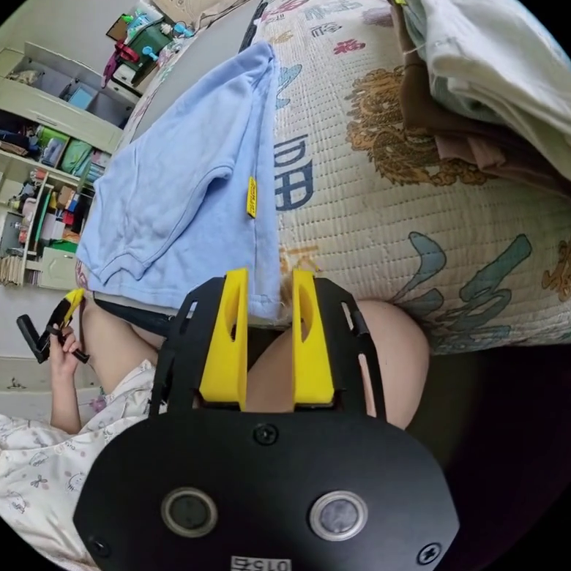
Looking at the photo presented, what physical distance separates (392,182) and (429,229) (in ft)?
0.146

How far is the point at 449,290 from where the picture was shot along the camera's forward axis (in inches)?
5.25

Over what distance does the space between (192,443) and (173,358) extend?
3.6 cm

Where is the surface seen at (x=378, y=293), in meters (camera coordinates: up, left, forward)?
(-0.007, -0.076, 0.162)

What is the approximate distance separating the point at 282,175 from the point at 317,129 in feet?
0.195

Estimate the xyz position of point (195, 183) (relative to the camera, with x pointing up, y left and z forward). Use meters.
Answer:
(0.122, 0.106, 0.213)

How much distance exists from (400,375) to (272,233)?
0.487 ft

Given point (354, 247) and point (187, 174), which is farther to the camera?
point (187, 174)

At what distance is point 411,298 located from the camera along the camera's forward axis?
6.01 inches

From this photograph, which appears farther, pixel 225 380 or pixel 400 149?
pixel 400 149

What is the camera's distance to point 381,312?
150 millimetres

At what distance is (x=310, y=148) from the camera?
166mm

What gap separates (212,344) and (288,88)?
0.289 meters

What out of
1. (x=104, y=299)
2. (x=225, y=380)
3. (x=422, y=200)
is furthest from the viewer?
(x=104, y=299)

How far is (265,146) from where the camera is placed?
0.182 m

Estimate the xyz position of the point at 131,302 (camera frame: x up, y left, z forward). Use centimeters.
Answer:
(-3.0, 24.0, 26.8)

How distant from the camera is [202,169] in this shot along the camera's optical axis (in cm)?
21.1

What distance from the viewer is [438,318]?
0.154 m

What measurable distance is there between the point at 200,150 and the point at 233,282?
0.227m

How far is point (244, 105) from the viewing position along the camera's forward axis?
0.668 ft

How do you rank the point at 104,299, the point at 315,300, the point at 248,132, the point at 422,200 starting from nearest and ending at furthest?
the point at 315,300 → the point at 422,200 → the point at 248,132 → the point at 104,299

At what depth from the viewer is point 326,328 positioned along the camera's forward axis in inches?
3.28
